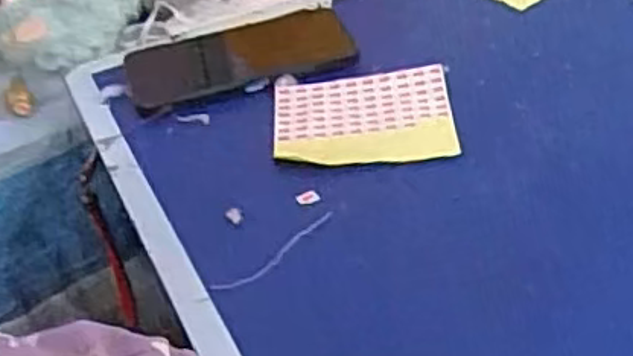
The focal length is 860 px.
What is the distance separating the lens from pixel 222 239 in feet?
1.662

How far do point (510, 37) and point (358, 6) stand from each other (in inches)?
4.98

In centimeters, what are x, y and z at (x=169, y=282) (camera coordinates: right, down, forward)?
(-8.2, 5.9, 49.1)

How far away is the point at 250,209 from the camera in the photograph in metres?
0.524

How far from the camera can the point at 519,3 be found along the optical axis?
2.238 ft

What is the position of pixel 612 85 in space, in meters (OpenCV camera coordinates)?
(0.205, -0.064, 0.585)

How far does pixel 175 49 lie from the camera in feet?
2.150

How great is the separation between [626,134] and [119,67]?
35.8cm

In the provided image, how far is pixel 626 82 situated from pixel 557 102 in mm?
50

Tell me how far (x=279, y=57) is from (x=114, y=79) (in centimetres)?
12.2

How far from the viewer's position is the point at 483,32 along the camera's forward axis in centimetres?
65.4

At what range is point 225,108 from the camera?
1.982 feet

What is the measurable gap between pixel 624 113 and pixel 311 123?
21.0cm

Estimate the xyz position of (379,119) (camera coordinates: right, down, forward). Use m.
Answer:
(0.043, -0.039, 0.583)

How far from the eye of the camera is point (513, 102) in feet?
1.917

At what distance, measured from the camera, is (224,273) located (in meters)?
0.484

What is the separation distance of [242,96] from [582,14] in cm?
27.0

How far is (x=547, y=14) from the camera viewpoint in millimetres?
669
